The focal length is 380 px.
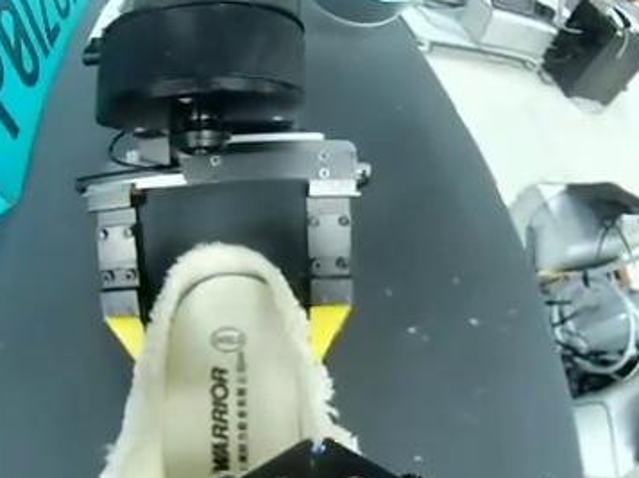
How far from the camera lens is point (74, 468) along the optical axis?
0.497 ft

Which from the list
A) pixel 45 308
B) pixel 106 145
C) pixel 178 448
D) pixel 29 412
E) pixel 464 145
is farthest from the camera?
pixel 464 145

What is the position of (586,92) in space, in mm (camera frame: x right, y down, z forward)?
(1417, -876, 1571)

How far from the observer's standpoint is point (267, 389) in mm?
158

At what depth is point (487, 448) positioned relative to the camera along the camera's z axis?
0.187 meters

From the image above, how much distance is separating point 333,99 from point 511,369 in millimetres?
240

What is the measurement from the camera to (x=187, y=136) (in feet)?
0.365

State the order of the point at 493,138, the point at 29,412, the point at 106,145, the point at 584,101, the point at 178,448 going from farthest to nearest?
the point at 584,101 → the point at 493,138 → the point at 106,145 → the point at 29,412 → the point at 178,448

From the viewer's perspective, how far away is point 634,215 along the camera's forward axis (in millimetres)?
804

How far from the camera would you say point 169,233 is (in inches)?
8.77

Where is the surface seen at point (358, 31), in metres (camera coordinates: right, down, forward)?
(0.041, -0.222, 0.357)

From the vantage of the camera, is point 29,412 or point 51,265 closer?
point 29,412

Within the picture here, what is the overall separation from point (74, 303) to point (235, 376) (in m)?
0.121

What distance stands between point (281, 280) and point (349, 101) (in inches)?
7.39

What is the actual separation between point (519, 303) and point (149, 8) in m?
0.263

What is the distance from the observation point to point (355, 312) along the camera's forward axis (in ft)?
0.705

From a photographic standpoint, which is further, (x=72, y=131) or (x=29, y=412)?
(x=72, y=131)

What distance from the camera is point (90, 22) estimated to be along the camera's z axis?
0.335 m

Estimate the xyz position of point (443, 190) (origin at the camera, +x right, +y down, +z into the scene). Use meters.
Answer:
(0.090, -0.038, 0.267)

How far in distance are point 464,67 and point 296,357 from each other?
5.850 ft

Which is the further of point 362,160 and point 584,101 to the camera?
point 584,101

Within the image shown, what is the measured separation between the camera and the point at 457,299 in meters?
0.228
